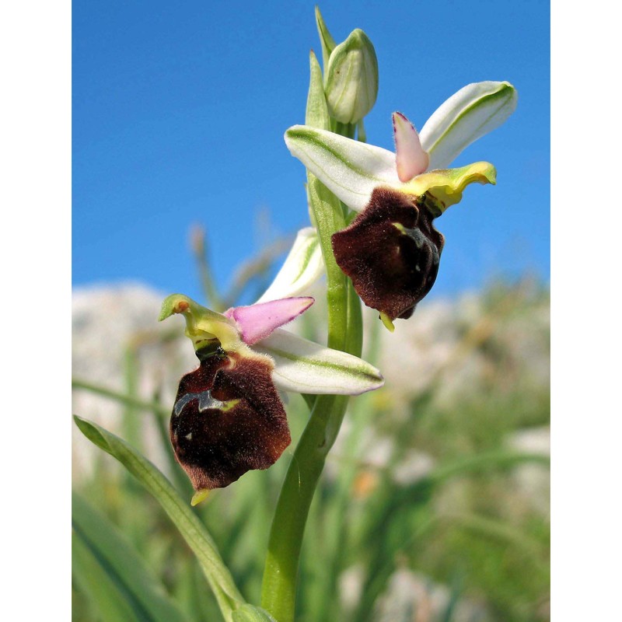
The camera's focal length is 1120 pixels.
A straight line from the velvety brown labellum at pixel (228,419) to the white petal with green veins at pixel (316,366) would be 1 centimetre long.
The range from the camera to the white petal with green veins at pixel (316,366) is 12 centimetres.
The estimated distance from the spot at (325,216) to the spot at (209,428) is 3 centimetres.
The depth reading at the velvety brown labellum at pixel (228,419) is 12 centimetres.
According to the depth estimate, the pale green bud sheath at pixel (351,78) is 13 centimetres from the camera.
